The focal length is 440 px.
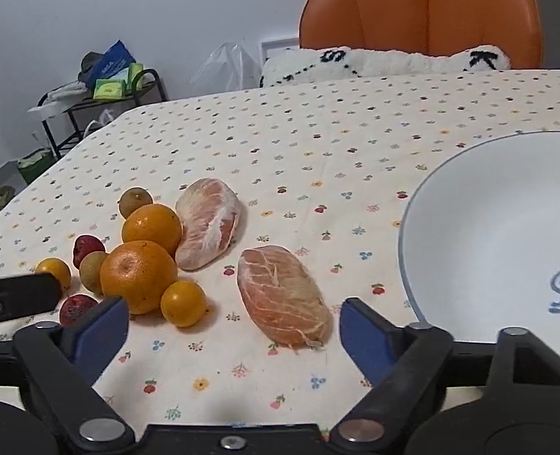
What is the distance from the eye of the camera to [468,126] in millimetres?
345

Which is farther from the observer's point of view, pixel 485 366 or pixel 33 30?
pixel 33 30

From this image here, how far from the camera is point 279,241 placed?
27.3 centimetres

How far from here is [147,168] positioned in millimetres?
406

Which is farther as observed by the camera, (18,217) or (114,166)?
(114,166)

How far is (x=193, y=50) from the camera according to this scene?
1772 mm

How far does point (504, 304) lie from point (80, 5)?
2.138m

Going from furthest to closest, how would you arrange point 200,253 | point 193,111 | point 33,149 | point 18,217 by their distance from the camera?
point 33,149, point 193,111, point 18,217, point 200,253

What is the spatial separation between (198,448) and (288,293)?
161 millimetres

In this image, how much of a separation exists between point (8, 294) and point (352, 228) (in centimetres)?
19.5

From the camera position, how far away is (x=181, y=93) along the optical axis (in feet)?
6.280

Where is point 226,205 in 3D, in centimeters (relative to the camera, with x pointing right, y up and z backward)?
(-3.5, 1.4, -28.9)

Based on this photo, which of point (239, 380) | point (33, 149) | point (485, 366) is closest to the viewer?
point (485, 366)

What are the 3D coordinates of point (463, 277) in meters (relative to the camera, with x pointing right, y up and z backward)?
(0.091, -0.025, -0.204)

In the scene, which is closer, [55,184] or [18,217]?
[18,217]

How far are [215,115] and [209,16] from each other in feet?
4.630

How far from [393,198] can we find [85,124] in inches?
84.75

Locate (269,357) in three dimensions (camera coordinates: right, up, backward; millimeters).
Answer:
(-4, -62, -204)

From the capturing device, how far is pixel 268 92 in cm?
51.2

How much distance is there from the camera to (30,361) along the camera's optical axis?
0.072 meters

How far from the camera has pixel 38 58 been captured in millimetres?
1957

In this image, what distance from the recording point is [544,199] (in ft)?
0.755

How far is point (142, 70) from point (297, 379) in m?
1.842
